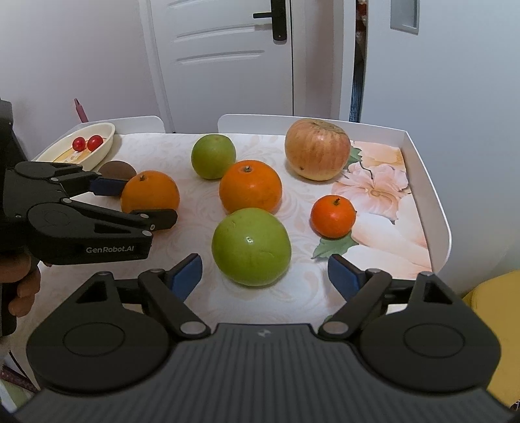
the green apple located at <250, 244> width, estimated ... 5.4 cm
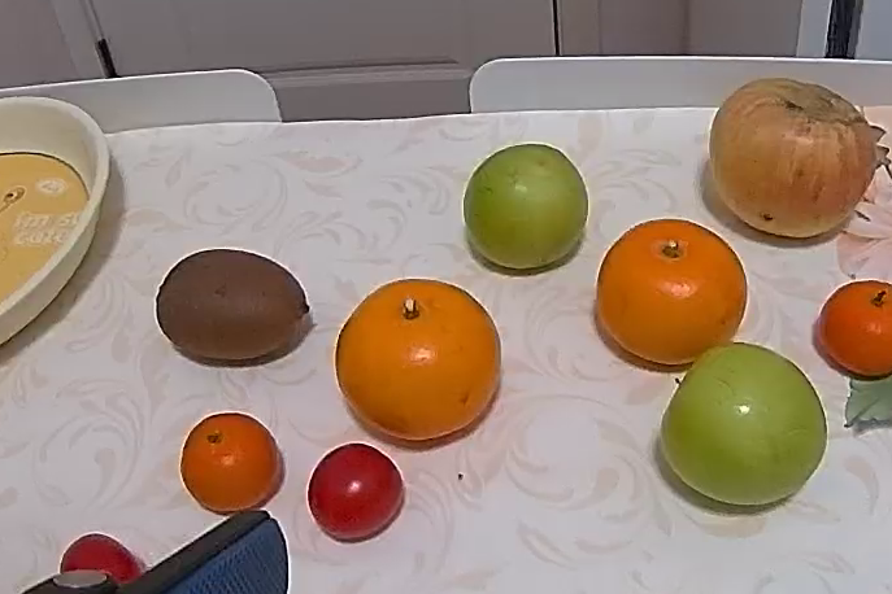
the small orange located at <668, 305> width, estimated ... 5.6 cm
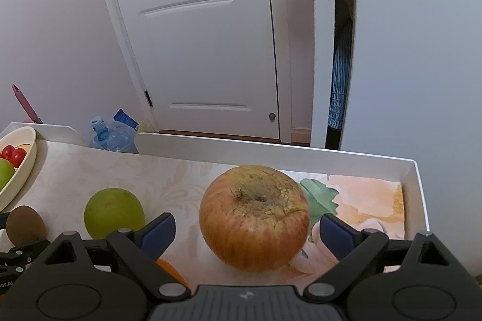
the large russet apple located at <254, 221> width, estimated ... 6.6 cm
